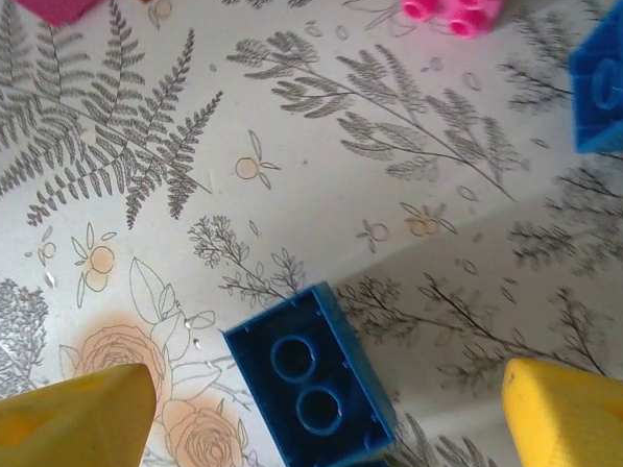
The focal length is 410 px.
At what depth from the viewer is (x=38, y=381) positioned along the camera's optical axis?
0.527 feet

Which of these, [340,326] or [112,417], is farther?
[340,326]

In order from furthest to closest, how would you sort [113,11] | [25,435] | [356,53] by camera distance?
[113,11]
[356,53]
[25,435]

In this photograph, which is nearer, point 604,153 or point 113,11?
point 604,153

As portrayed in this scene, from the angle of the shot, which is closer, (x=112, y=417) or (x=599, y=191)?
(x=112, y=417)

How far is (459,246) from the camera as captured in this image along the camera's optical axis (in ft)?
0.423

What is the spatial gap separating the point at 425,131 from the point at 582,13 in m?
0.061

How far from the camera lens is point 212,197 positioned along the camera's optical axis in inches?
5.85

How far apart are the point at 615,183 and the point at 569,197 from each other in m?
0.014

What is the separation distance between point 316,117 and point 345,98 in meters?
0.012

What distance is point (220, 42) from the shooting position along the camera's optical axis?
15.1cm

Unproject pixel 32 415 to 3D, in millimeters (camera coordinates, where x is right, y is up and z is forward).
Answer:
(-49, -32, 72)

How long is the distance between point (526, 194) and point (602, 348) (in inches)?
2.02

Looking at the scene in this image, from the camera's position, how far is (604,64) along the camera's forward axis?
107mm

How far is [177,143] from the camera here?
15.3 cm

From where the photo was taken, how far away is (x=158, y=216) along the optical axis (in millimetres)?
153

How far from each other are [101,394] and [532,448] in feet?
0.279

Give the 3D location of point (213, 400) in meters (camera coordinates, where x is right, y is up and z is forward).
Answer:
(-0.035, -0.059, 0.145)

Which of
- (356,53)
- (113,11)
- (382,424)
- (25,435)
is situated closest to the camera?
(25,435)

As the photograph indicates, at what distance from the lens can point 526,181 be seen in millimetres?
125

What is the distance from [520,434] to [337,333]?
49mm

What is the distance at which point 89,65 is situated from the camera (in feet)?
0.535

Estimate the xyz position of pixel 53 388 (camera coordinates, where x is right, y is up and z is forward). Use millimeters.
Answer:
(-49, -30, 79)
